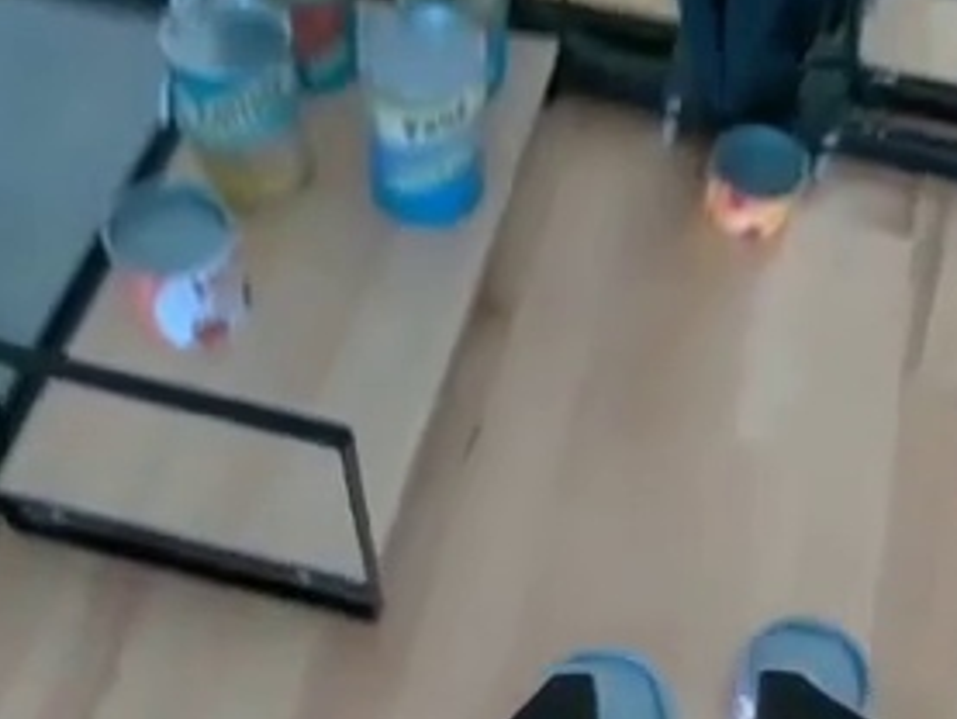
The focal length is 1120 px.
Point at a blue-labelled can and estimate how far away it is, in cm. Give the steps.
Position in the image: (423, 43)
Endpoints: (424, 5), (424, 222)
Size in pixels = 222 - 5 = 217 px
Actual size ≈ 11.5 cm
Distance = focal length * actual size / size in pixels = 1120 * 11.5 / 217 = 59.4 cm
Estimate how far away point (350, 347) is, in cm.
61.5
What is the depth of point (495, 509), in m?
0.62
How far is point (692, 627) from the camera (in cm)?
60.1
